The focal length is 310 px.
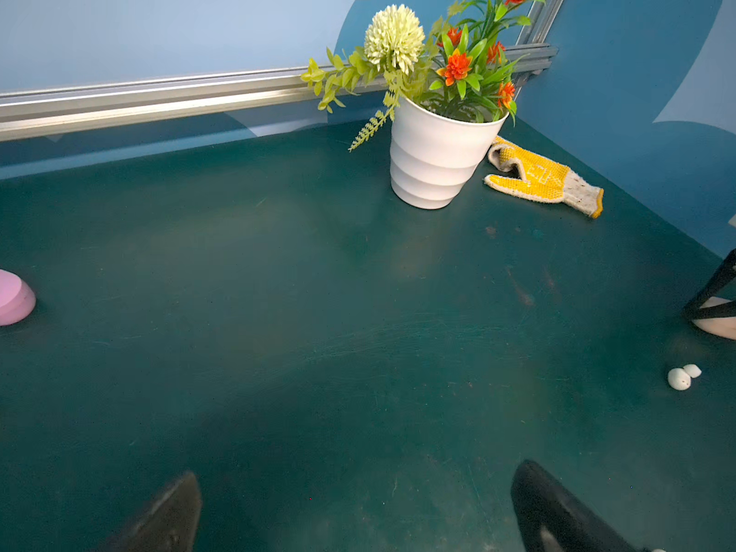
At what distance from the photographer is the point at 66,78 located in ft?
1.08

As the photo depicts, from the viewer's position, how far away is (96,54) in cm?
33.6

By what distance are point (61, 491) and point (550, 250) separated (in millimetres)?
532

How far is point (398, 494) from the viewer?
0.22 metres

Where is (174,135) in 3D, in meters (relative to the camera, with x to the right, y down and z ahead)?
(-0.262, -0.173, 0.420)

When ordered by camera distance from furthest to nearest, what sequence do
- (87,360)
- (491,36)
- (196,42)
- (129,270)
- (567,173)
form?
1. (567,173)
2. (196,42)
3. (491,36)
4. (129,270)
5. (87,360)

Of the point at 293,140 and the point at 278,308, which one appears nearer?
the point at 278,308

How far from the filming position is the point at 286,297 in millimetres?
310

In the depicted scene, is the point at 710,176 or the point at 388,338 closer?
the point at 388,338

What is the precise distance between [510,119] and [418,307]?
507 millimetres

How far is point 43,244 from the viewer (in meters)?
0.30

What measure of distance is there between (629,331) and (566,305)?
0.07 metres

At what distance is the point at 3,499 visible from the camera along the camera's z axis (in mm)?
175

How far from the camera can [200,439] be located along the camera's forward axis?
21.8 centimetres

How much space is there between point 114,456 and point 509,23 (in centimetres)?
48.4

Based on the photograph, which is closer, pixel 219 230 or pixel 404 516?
pixel 404 516

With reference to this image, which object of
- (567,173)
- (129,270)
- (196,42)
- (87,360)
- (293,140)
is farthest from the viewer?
(567,173)

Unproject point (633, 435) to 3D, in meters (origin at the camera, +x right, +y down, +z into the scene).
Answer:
(0.241, 0.136, 0.285)

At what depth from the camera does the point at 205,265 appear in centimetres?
31.7

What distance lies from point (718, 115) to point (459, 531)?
0.63m

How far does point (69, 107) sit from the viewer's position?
31.0 cm

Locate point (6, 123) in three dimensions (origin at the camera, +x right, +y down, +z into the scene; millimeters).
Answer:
(-342, -135, 287)

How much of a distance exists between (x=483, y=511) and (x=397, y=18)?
16.53 inches
